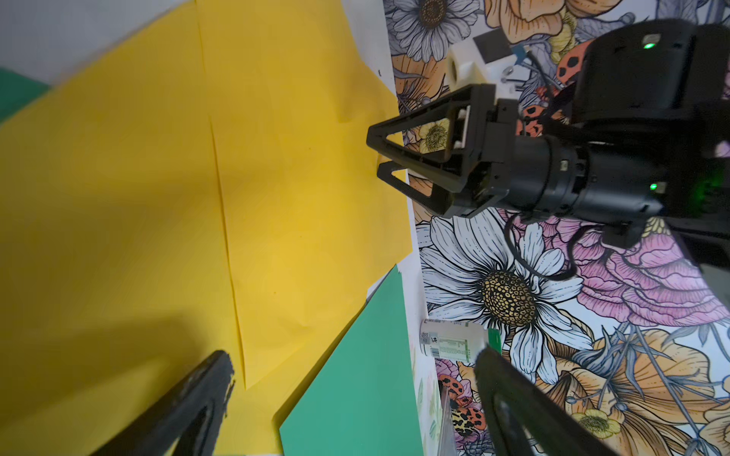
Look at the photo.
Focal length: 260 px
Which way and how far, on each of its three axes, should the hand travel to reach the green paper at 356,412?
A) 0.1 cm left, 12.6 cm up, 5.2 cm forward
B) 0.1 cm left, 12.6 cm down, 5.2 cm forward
B
